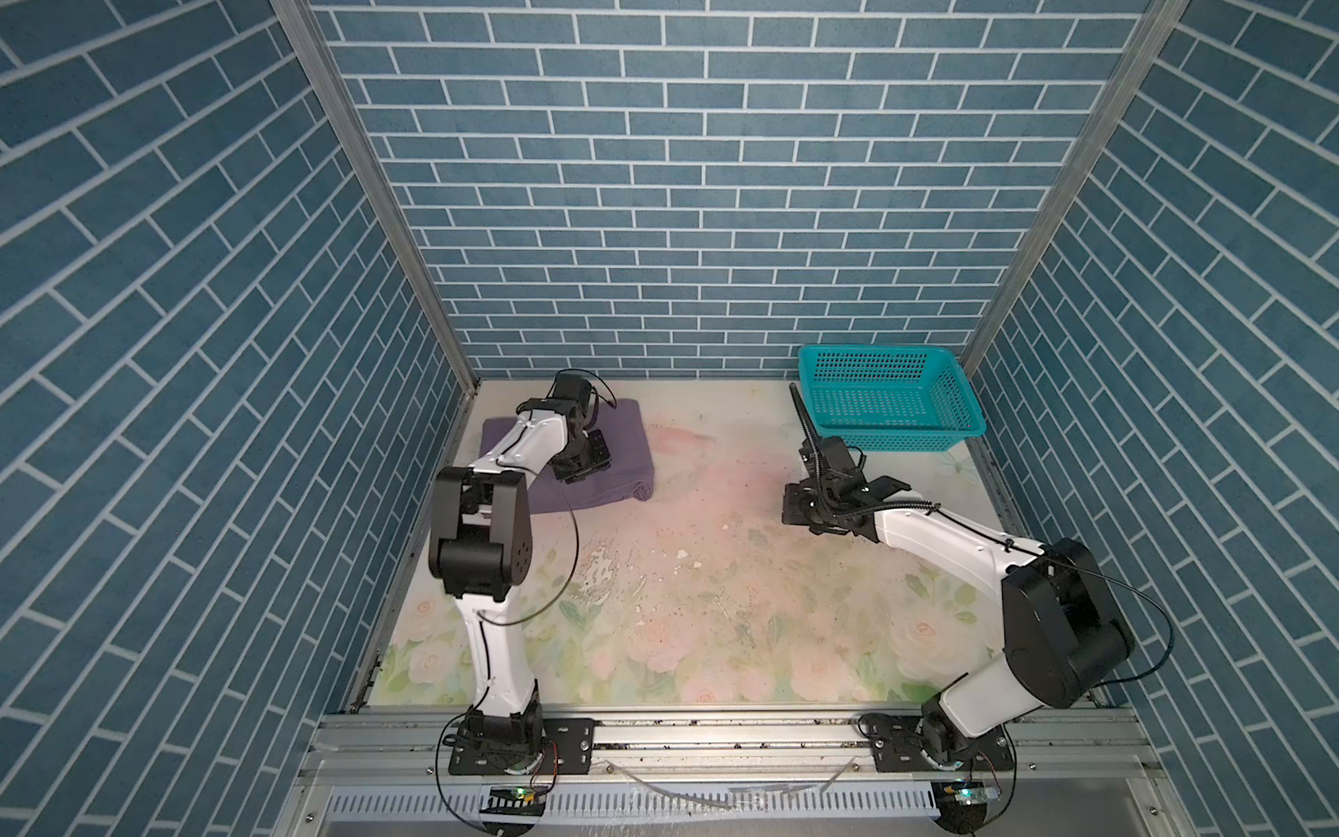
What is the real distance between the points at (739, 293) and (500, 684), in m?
0.818
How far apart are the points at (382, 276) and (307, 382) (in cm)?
28.4
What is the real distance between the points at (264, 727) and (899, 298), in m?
1.270
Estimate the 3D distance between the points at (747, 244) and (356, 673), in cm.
102.5
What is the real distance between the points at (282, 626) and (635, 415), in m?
0.699
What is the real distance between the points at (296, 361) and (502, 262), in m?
0.418
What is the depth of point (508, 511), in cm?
54.1
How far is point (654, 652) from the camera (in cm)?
84.1
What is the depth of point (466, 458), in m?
1.099
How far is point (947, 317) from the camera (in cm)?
113.2
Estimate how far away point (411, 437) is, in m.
1.025
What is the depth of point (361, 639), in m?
0.872
